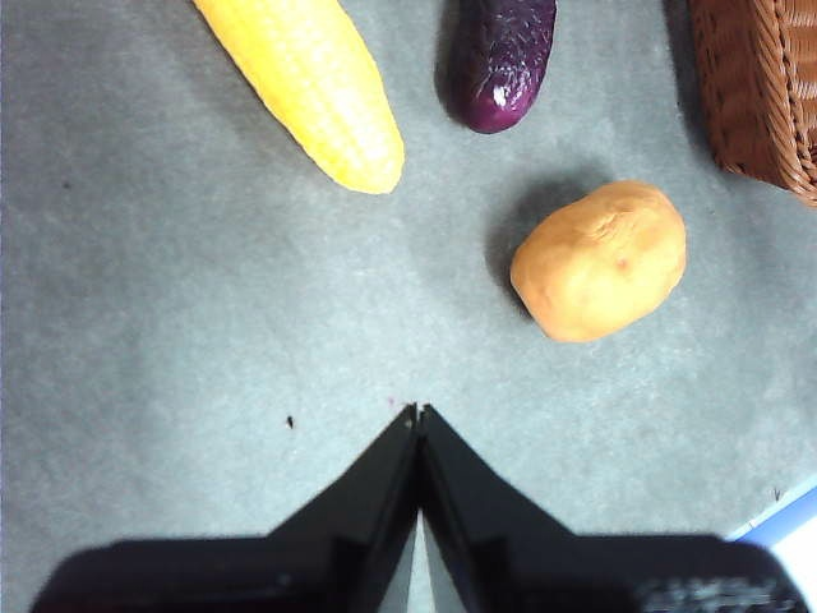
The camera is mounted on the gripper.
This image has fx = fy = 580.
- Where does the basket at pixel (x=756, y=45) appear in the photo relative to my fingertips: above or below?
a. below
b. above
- b.
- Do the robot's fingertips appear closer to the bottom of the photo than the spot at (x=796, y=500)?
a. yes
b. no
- b.
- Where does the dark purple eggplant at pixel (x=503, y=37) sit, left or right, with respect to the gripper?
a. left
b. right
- b.
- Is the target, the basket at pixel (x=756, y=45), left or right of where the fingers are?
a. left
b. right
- b.
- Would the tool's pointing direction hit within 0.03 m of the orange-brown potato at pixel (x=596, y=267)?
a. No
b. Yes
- a.
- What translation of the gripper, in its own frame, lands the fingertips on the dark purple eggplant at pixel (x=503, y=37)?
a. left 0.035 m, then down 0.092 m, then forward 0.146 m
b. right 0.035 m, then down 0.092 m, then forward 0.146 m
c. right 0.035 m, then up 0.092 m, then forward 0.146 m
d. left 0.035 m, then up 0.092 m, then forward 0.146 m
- c.
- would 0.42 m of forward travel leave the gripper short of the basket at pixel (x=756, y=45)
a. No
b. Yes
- a.
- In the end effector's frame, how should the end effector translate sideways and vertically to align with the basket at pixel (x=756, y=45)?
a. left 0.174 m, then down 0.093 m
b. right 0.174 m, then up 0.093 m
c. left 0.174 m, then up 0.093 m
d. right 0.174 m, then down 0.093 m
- b.
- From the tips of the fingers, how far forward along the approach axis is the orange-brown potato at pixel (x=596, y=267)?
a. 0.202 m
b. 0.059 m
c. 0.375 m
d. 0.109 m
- d.
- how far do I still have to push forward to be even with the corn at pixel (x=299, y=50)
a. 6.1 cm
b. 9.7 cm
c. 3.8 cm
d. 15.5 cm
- b.
